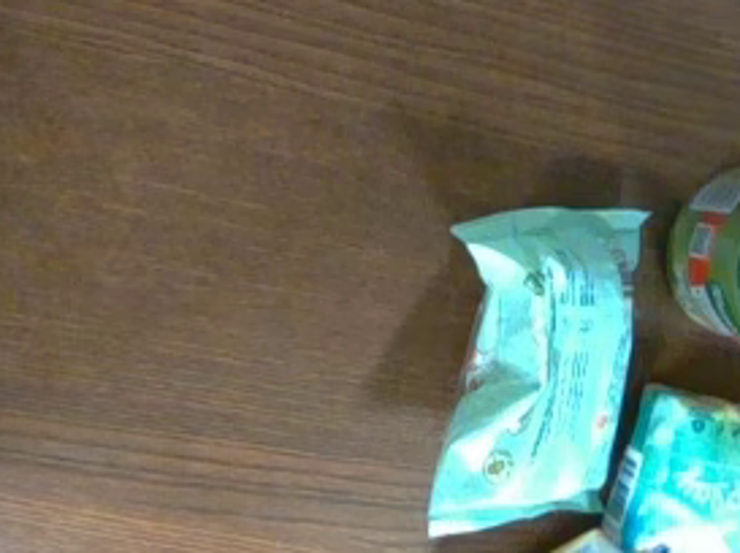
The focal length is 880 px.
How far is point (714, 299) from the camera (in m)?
0.31
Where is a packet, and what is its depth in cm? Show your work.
Pixel: (557, 256)
Endpoints: (524, 516), (551, 210)
Apparent size = sqrt((551 - 524)^2 + (516 - 210)^2) = 307 px
Real size: about 11.1 cm
Distance from the camera = focal length * real size / apparent size = 880 * 11.1 / 307 = 31.8 cm
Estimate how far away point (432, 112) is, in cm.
33.4
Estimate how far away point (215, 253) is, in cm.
34.0
